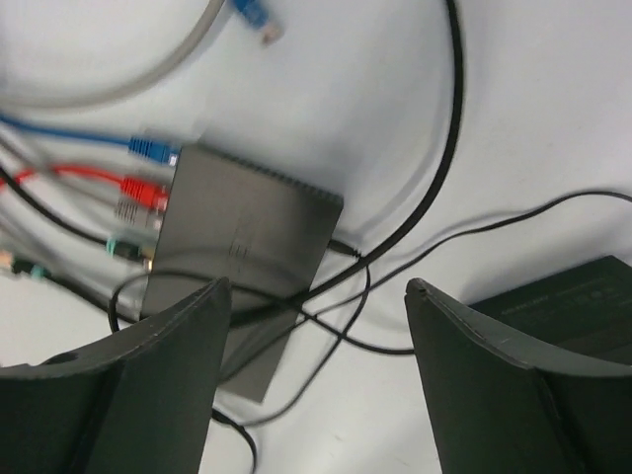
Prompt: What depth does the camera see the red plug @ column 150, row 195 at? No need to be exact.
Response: The camera is 23 cm from the red plug @ column 150, row 195.

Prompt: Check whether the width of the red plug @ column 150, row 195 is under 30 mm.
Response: Yes.

